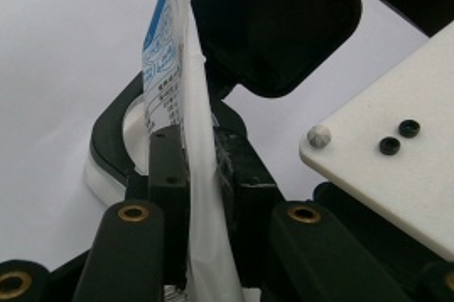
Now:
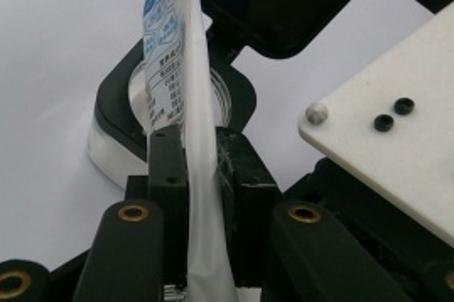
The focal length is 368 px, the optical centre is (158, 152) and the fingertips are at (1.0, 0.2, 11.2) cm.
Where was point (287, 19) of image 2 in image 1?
[279, 60]
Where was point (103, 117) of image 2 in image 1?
[97, 153]
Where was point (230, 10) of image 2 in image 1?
[224, 49]
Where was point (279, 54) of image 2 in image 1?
[271, 93]
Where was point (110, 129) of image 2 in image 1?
[104, 164]
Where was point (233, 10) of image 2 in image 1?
[227, 49]
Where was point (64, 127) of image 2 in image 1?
[63, 152]
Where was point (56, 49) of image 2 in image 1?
[59, 75]
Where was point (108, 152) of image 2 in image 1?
[103, 183]
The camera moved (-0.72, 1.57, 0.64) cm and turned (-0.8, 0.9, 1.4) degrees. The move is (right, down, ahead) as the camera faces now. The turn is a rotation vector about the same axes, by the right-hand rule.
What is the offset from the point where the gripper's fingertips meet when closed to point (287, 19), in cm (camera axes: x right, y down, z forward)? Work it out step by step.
In image 1: (279, 60)
Lens distortion: small
Corrected for the turn = (279, 60) rotated by (0.8, -0.9, -1.4) degrees = (271, 52)
Disparity in y = 52 − 19 = 33 px
Pixels from centre = 52 − 152 = -100 px
Depth = (focal length × move down − pixels from centre × move ahead) ÷ disparity = (368 × 1.57 − (-100) × 0.64) ÷ 33 = (577.76 − (-64)) ÷ 33 = 641.76 ÷ 33 = 19.4 cm
Right of the camera = (x − centre x) × depth ÷ focal length = (287 − 158) × 19.4 ÷ 368 = 6.8 cm
Down from the camera = (y − centre y) × depth ÷ focal length = (19 − 152) × 19.4 ÷ 368 = -7.0 cm
From the fingertips = (right, down, depth) − fingertips = (6.8, -7.0, 19.4) − (1.0, 0.2, 11.2) = (5.8, -7.2, 8.2) cm
Would closing now pinch that exact spot? no
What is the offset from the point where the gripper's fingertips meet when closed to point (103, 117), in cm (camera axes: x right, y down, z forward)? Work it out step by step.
In image 1: (97, 153)
Lens distortion: small
Corrected for the turn = (97, 153) rotated by (0.8, -0.9, -1.4) degrees = (91, 149)
Disparity in y = 149 − 117 = 32 px
Pixels from centre = 149 − 152 = -3 px
Depth = (focal length × move down − pixels from centre × move ahead) ÷ disparity = (368 × 1.57 − (-3) × 0.64) ÷ 32 = (577.76 − (-1.92)) ÷ 32 = 579.68 ÷ 32 = 18.1 cm
Right of the camera = (x − centre x) × depth ÷ focal length = (103 − 158) × 18.1 ÷ 368 = -2.7 cm
Down from the camera = (y − centre y) × depth ÷ focal length = (117 − 152) × 18.1 ÷ 368 = -1.7 cm
From the fingertips = (right, down, depth) − fingertips = (-2.7, -1.7, 18.1) − (1.0, 0.2, 11.2) = (-3.7, -1.9, 6.9) cm
Would closing now pinch that exact spot? no
